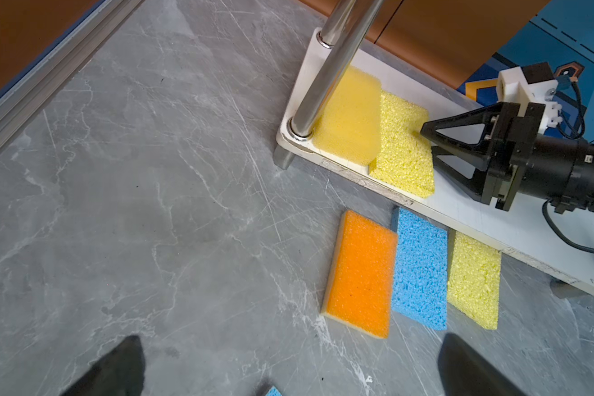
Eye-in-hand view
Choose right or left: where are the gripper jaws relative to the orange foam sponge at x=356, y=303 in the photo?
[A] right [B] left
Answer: B
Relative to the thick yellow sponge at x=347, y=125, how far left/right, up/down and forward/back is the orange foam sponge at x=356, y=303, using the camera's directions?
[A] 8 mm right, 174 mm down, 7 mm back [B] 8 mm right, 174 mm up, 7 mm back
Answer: A
